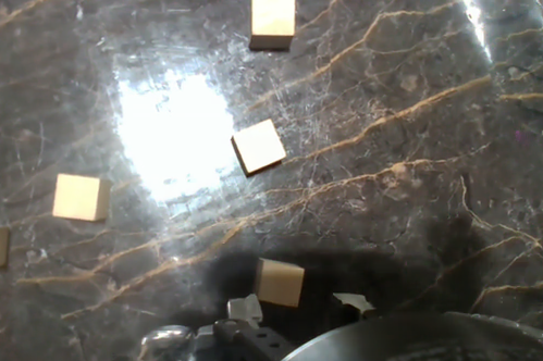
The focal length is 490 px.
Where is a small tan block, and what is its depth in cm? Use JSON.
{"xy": [257, 141], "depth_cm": 22.9}
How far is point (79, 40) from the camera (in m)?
0.245
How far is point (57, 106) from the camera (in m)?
0.245
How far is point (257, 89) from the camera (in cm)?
24.6
